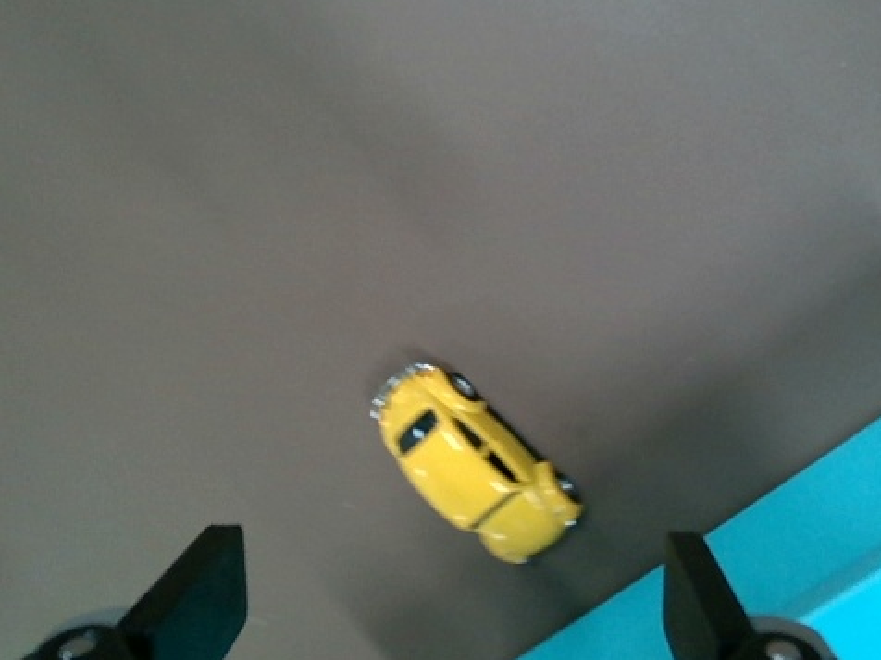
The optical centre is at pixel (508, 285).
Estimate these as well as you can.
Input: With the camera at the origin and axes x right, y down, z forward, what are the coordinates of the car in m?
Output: -0.014, 0.079, 0.319
